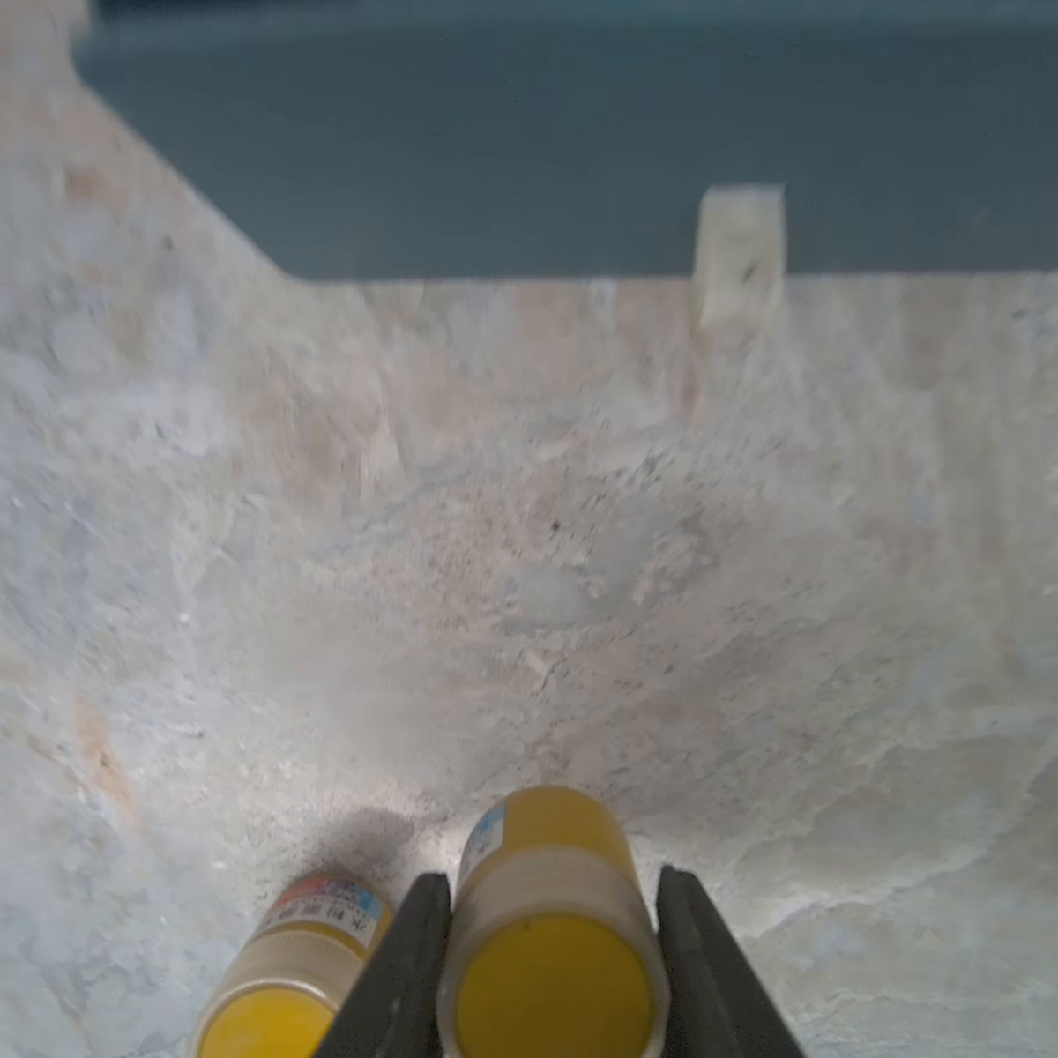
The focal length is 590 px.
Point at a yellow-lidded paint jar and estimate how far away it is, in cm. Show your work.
Location: (551, 972)
Edge pixels: (452, 922), (651, 922)
Apparent size = 651 - 452 = 199 px
True size ≈ 2.6 cm
Distance = focal length · true size / apparent size = 590 · 2.6 / 199 = 7.7 cm
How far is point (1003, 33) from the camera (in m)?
0.07
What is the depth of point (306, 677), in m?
0.14
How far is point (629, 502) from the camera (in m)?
0.14
